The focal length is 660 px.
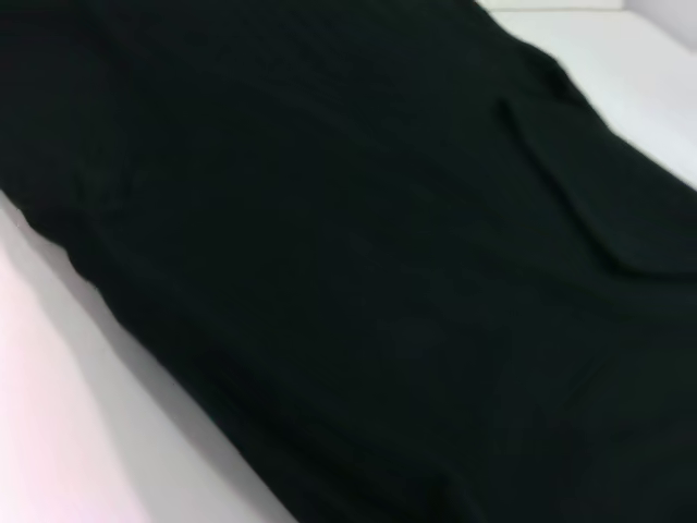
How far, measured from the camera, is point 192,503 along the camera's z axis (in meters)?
0.21

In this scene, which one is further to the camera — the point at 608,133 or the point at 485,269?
the point at 608,133

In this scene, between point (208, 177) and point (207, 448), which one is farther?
point (208, 177)

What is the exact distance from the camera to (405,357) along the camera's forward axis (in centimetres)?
28.6

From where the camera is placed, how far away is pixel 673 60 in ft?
2.52

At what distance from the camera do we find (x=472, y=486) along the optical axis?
25.5 cm

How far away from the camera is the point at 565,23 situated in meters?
0.70

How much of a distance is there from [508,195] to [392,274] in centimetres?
13.0

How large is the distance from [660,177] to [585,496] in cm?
30.9

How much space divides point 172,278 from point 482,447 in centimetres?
14.3

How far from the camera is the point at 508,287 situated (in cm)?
34.8

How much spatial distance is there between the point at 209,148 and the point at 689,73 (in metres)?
0.65

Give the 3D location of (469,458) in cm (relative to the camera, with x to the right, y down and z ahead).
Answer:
(5.1, 7.6, 26.3)

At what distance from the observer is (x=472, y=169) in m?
0.42

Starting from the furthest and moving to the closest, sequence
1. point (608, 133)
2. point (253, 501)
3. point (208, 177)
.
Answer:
1. point (608, 133)
2. point (208, 177)
3. point (253, 501)

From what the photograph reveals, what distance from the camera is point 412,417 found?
265mm

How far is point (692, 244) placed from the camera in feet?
1.48

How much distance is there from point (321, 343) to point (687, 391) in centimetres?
20.2

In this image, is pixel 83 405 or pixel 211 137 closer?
pixel 83 405

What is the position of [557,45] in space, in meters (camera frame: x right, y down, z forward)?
(0.208, -0.212, 0.646)

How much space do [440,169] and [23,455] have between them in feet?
0.92

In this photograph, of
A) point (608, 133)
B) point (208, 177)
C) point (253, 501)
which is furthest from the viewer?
point (608, 133)

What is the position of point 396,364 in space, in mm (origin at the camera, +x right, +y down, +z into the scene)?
(24, 42, 282)
